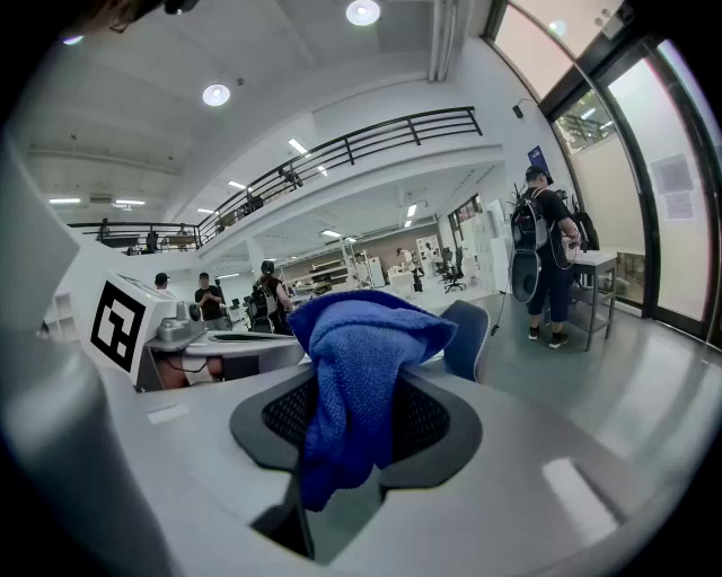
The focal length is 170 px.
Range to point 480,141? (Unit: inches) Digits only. 80.7
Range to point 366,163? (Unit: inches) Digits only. 100.7
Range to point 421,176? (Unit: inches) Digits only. 104.5
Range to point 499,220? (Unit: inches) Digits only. 99.5
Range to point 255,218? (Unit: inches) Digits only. 126.0
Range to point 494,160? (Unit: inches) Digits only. 83.4
